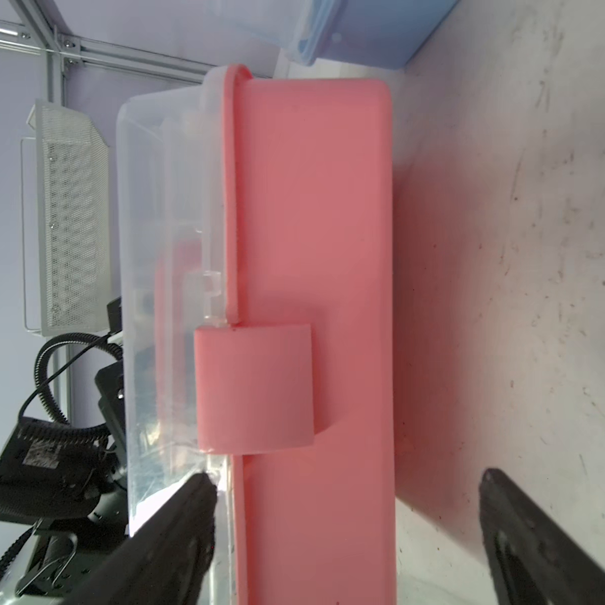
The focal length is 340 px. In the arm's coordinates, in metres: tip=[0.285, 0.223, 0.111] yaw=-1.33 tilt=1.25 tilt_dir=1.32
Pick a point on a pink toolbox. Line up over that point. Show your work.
Pink toolbox: at (255, 165)
Where the gripper would land: (583, 441)
Offset right in the picture ≈ -0.053 m
Offset up in the picture ≈ 0.100 m
Picture right, in the arm's axes = (cos(yaw), sin(yaw)) = (cos(-1.33), sin(-1.33)) = (0.238, -0.971)
Picture up, in the arm's axes = (-sin(yaw), cos(yaw)) = (0.971, 0.238)
Move = offset right × picture right + offset up × picture up = -0.053 × (0.238, -0.971) + 0.100 × (0.971, 0.238) = (0.084, 0.075) m
New position = tip + move = (0.285, 0.223) + (0.084, 0.075) = (0.369, 0.298) m
Length of the move = √(0.084² + 0.075²) = 0.113 m
Already lined up (within 0.02 m)? 0.113 ≥ 0.02, so no
